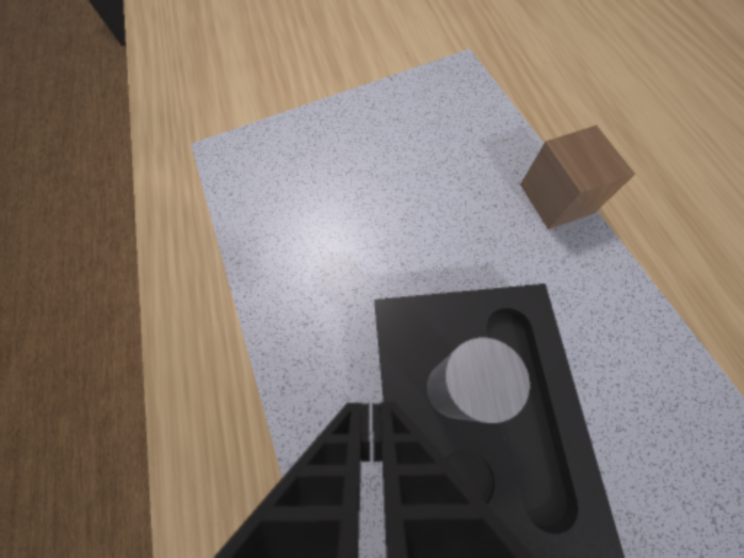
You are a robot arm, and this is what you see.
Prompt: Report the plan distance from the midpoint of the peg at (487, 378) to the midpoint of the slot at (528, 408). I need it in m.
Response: 0.040 m.

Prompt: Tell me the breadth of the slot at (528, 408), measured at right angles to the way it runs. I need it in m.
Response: 0.027 m.

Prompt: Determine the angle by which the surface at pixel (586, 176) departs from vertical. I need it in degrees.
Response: 90 degrees.

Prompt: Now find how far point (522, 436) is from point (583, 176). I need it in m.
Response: 0.169 m.

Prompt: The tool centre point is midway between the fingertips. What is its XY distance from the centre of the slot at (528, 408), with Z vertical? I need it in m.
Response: 0.082 m.

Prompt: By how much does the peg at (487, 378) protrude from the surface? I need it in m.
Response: 0.068 m.

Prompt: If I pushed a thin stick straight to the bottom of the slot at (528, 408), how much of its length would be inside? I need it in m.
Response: 0.012 m.

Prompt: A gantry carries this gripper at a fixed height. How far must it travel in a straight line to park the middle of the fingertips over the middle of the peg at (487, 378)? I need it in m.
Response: 0.044 m.

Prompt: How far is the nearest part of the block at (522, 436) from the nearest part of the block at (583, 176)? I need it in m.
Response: 0.063 m.

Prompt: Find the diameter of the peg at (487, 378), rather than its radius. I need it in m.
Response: 0.031 m.

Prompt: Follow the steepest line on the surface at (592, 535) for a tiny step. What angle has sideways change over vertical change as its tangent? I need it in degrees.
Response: 90 degrees.

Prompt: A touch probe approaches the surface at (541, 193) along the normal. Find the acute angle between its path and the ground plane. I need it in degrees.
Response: 0 degrees.

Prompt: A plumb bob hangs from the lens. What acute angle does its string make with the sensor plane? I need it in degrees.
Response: 69 degrees.

